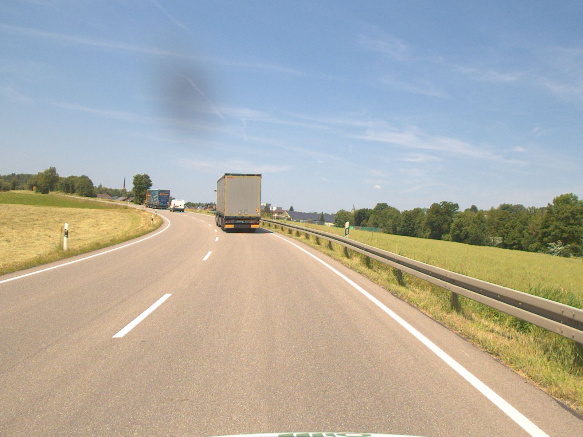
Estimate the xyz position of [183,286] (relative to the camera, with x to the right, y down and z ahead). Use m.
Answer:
(-2.26, 1.36, 12.32)

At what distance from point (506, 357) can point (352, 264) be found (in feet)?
37.0

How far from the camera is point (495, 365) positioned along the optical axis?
5966 millimetres

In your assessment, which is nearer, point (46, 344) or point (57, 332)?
point (46, 344)

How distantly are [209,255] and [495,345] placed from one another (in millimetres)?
15457

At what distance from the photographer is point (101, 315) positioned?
8.88m

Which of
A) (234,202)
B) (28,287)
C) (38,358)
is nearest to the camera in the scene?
(38,358)

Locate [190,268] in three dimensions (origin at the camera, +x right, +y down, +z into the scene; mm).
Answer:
(-2789, 1323, 16184)

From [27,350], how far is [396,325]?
15.4ft

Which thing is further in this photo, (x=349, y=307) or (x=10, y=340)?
(x=349, y=307)

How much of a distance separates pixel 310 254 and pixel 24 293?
39.9 feet

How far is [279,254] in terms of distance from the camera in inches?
857

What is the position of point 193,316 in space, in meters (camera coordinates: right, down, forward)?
(-1.47, 1.39, 8.79)

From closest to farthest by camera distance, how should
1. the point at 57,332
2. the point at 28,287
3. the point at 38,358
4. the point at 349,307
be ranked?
the point at 38,358, the point at 57,332, the point at 349,307, the point at 28,287

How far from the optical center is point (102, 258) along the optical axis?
19.3 meters

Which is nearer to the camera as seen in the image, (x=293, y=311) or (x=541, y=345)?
(x=541, y=345)

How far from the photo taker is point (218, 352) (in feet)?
21.5

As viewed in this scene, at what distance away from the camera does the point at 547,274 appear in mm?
29883

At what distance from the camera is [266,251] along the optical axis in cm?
2339

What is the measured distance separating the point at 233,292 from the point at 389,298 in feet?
9.83

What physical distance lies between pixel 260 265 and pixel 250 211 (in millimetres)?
22865

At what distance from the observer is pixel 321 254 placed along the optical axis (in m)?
22.3

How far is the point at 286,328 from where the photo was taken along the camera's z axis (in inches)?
312
